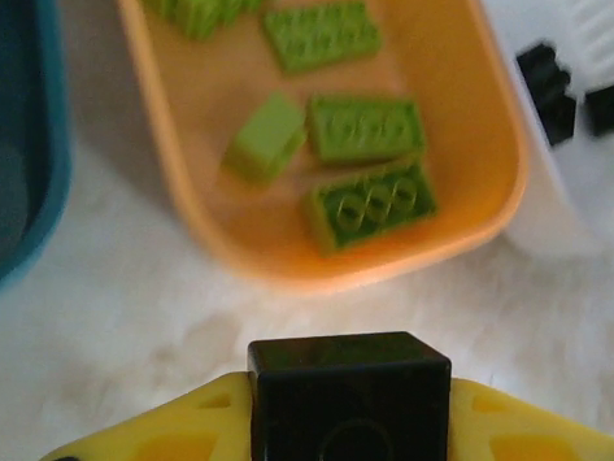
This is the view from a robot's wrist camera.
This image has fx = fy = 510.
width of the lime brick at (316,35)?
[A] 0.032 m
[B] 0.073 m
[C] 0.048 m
A

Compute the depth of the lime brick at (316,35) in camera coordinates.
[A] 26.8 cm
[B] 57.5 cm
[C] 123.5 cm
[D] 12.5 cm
A

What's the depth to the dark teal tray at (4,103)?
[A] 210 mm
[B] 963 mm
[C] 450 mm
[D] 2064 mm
A

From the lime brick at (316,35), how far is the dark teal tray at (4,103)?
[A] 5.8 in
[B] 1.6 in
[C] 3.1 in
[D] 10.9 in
A

